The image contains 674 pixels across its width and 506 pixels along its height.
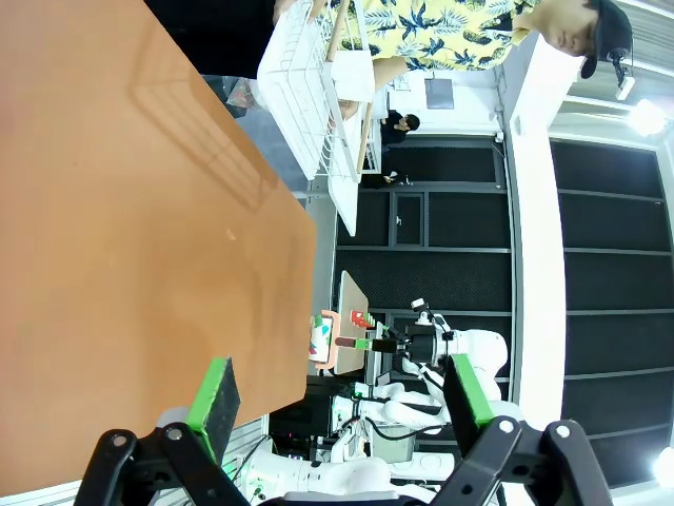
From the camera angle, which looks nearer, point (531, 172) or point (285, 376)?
point (285, 376)

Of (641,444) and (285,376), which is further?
(641,444)

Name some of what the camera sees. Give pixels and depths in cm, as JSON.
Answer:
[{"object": "table", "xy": [106, 265], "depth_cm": 38.5}]

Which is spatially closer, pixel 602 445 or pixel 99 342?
pixel 99 342

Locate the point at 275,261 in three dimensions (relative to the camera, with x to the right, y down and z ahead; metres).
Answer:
(-0.152, 0.008, 0.940)

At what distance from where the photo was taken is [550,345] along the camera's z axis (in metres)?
2.751

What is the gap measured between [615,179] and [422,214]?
6.699 ft

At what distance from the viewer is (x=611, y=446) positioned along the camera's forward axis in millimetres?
2408

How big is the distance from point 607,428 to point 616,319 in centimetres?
96.0

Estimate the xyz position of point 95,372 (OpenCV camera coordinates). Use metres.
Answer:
(-0.273, 0.129, 0.358)

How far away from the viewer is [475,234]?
3.294 m

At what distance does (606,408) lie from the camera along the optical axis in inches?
99.14

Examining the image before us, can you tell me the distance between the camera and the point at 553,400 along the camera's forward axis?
8.588ft

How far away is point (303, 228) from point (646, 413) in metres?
3.458

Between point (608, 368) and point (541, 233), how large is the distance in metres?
1.344

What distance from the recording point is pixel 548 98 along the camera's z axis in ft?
8.897

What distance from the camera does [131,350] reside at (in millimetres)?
424

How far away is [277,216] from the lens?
95.8cm
